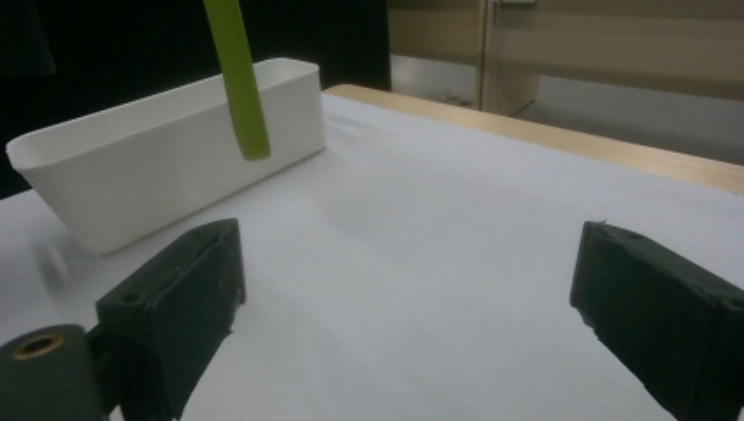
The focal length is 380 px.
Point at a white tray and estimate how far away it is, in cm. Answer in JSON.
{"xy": [157, 167], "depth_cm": 32.8}
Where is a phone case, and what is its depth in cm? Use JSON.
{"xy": [239, 83], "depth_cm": 17.9}
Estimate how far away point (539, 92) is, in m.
2.238
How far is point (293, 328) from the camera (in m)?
0.250
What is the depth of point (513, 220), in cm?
31.7
